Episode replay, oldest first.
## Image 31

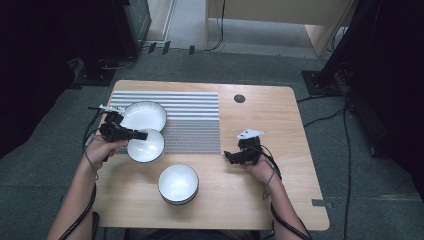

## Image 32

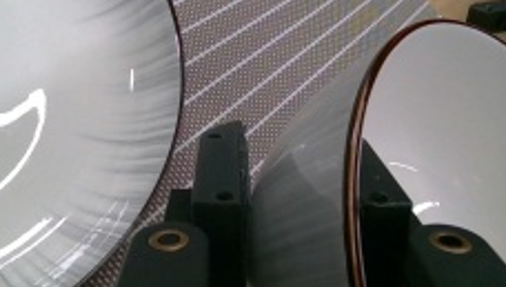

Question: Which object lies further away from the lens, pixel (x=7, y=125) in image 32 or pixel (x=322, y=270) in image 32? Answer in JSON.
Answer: {"value": "pixel (x=7, y=125) in image 32"}

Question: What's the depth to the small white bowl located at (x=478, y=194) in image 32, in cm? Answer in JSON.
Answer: {"value_cm": 17.4}

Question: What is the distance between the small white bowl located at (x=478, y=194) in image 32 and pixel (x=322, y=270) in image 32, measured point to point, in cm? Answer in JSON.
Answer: {"value_cm": 12.4}

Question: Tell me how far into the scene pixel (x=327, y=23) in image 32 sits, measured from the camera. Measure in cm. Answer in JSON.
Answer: {"value_cm": 26.0}

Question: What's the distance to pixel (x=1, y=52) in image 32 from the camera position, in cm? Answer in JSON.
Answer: {"value_cm": 15.5}

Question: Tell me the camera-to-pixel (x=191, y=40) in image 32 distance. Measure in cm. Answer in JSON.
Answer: {"value_cm": 20.5}

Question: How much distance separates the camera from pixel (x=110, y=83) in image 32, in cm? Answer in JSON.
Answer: {"value_cm": 16.4}

